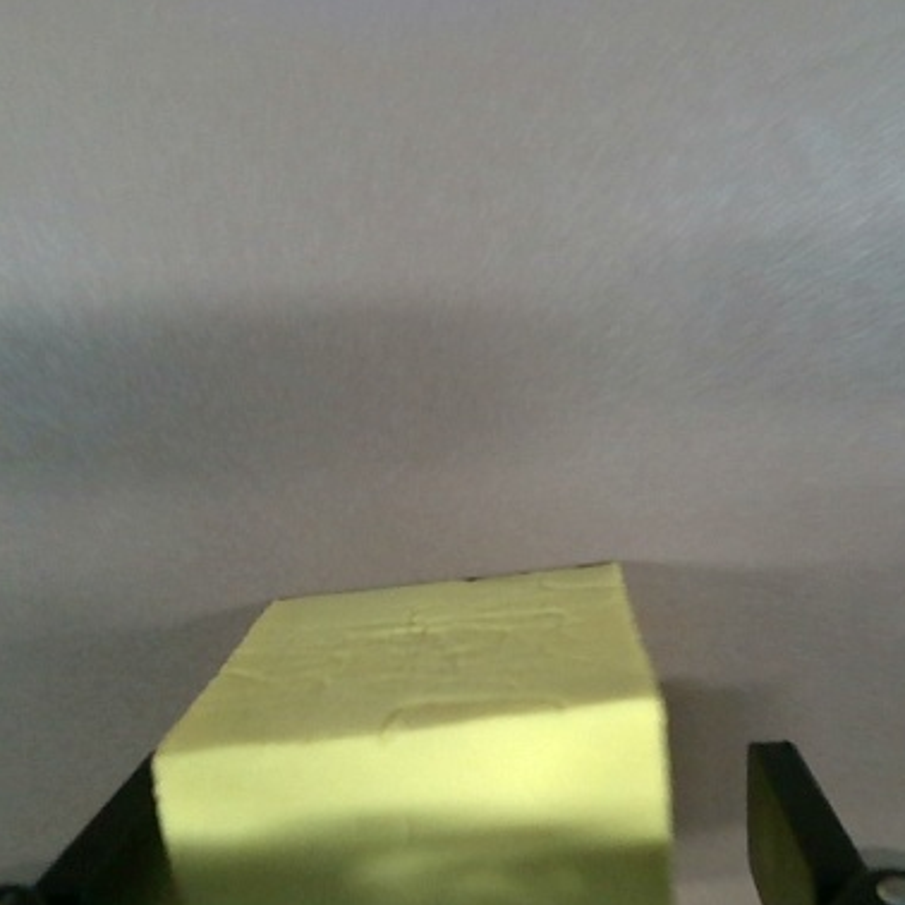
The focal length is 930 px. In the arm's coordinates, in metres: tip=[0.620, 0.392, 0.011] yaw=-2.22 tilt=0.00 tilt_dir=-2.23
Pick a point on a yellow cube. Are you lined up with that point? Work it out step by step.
Yellow cube: pixel (427, 786)
Spot straight below the gripper: (478, 755)
Offset right in the image ~ -0.004 m
Offset up in the image ~ 0.021 m (measured in the arm's xy plane; from this camera angle, the point appears below the landing spot)
Image right, in the arm's axes = (cos(yaw), sin(yaw)) = (cos(-2.22), sin(-2.22)) = (-0.605, -0.797)
Image up, in the arm's axes = (-sin(yaw), cos(yaw)) = (0.797, -0.605)
Move = offset right * image right + offset up * image up = -0.004 * (-0.605, -0.797) + 0.021 * (0.797, -0.605) = (0.019, -0.010) m
New position = tip + move = (0.620, 0.392) + (0.019, -0.010) = (0.639, 0.382) m
Length of the move = sqrt(0.019**2 + (-0.010)**2) = 0.021 m
Lined up (within 0.02 m)? 0.021 >= 0.02, so no
